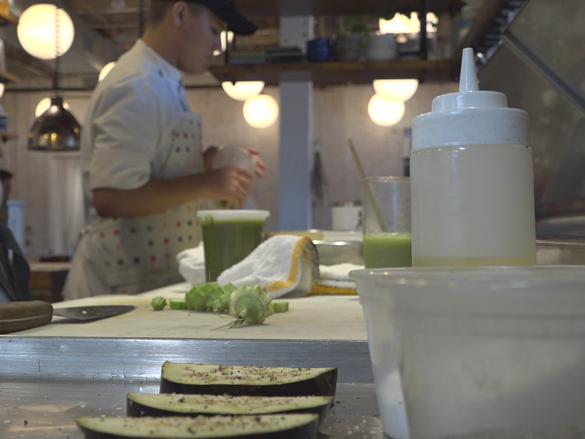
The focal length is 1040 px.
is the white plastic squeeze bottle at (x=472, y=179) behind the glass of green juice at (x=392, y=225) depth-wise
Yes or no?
No

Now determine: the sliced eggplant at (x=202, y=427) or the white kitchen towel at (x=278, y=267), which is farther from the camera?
white kitchen towel

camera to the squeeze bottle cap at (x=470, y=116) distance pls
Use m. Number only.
0.637

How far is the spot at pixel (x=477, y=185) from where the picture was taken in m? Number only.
0.639

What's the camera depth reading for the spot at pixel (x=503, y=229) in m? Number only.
0.637

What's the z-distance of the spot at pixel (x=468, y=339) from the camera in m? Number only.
0.535

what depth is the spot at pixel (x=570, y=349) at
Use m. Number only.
0.525

